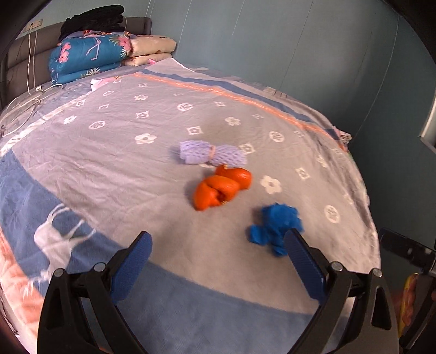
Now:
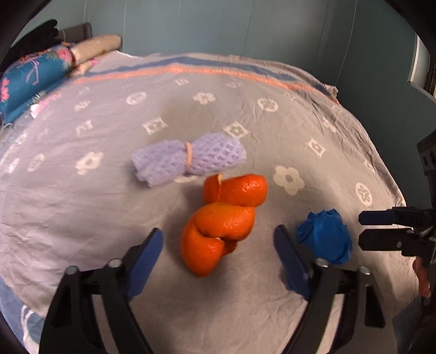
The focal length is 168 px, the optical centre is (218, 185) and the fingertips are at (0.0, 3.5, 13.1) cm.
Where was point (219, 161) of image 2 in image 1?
[228, 160]
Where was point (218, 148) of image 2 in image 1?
[230, 153]
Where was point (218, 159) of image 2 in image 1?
[228, 159]
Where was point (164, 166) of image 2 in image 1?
[197, 153]
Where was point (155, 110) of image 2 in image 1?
[197, 120]
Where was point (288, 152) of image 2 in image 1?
[278, 169]
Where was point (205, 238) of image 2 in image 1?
[209, 187]
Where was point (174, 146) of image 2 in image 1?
[205, 144]
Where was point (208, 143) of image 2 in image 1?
[225, 149]
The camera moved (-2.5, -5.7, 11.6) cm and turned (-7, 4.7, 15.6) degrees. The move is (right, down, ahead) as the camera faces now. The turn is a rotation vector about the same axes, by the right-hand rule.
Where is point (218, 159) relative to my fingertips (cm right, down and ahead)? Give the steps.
Match in image 1: (228, 159)
Lens distortion: too large to triangulate
Depth ~ 18.2 cm
Right of the camera = (x - centre x) * depth / focal length = (218 - 218) * 18.2 / 168 = 0.0 cm
Down from the camera = (y - centre y) * depth / focal length = (159 - 185) * 18.2 / 168 = -2.8 cm
Offset = (right, down, depth) - fingertips = (0.0, -2.8, 18.2) - (0.0, 3.5, 13.1) = (0.0, -6.3, 5.1) cm
Would the fingertips close on that exact spot? no
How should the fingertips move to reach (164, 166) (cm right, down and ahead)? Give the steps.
Match in image 1: (197, 153)
Lens distortion: small
Without the rotation = (197, 153) rotated by (7, -4.7, -15.6) degrees = (171, 140)
Parallax in y = 140 - 166 = -26 px
Pixels from centre = 140 - 185 = -45 px
Depth = (focal length * move down - pixels from centre * move ahead) / parallax = (168 * (-5.7) - (-45) * 11.6) / (-26) = (-957.6 - (-522)) / (-26) = -435.6 / (-26) = 16.8 cm
Right of the camera = (x - centre x) * depth / focal length = (164 - 218) * 16.8 / 168 = -5.4 cm
Down from the camera = (y - centre y) * depth / focal length = (166 - 185) * 16.8 / 168 = -1.9 cm
Offset = (right, down, depth) - fingertips = (-5.4, -1.9, 16.8) - (0.0, 3.5, 13.1) = (-5.4, -5.4, 3.7) cm
Would the fingertips close on that exact spot? no
